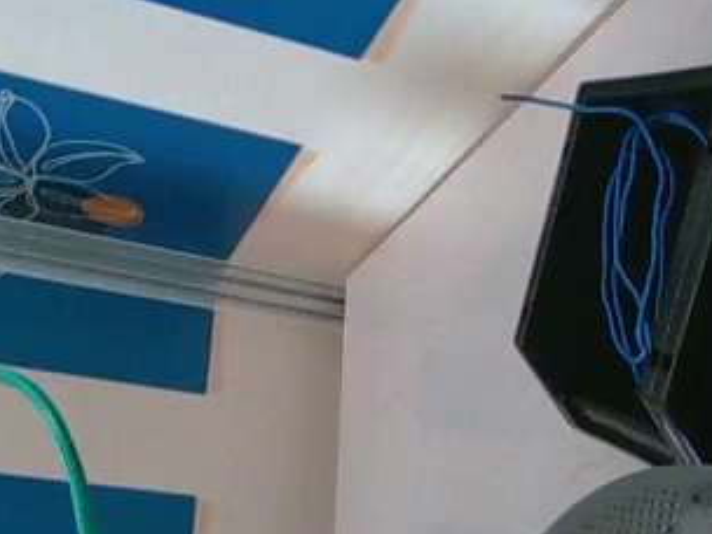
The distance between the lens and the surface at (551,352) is 19.5 in.
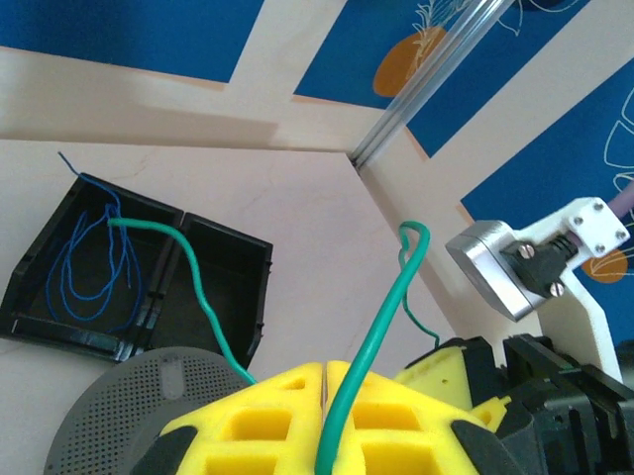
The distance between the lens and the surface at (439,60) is 29.6 in.
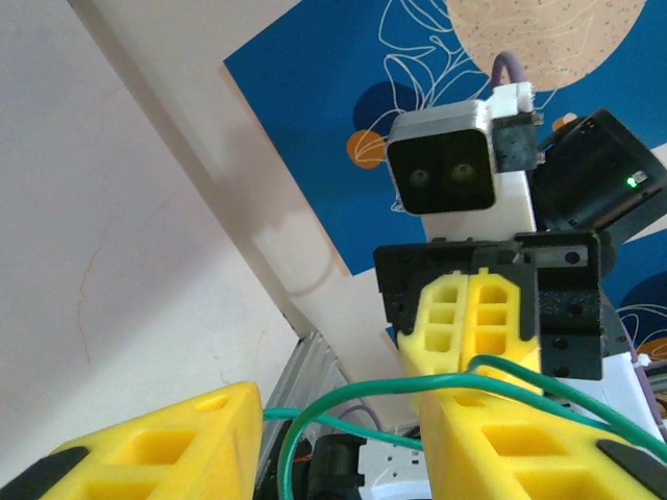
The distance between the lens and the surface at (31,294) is 15.4 in.
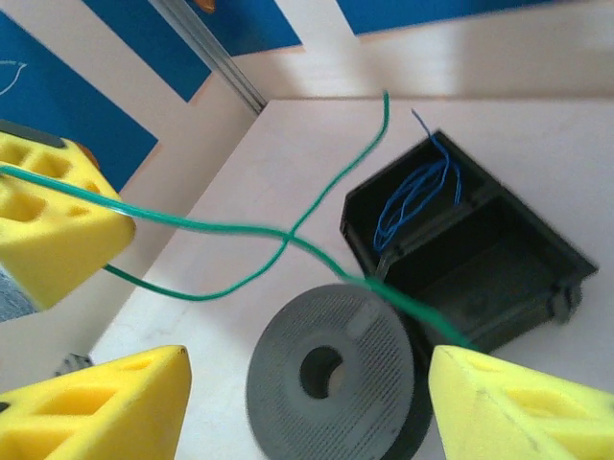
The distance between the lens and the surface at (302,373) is 16.2 in.
